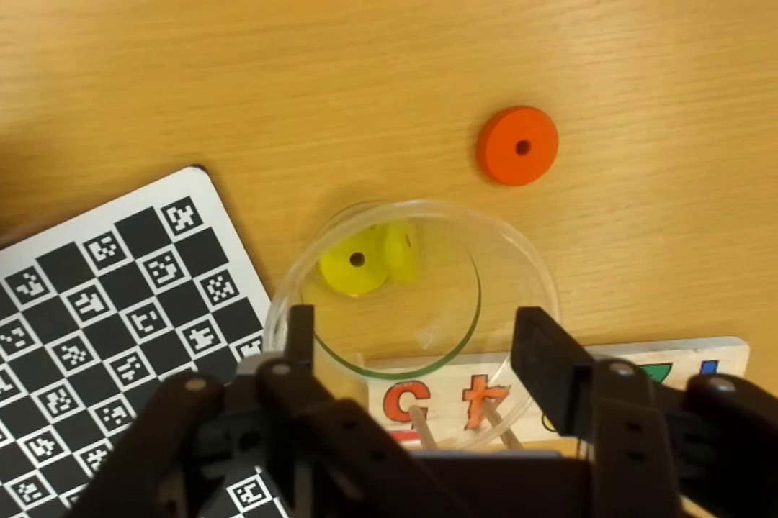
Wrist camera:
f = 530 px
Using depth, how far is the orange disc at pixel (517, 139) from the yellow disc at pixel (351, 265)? Around 9.8 cm, point to point.
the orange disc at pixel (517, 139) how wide Something like 3.8 cm.
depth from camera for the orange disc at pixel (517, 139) 24.9 cm.
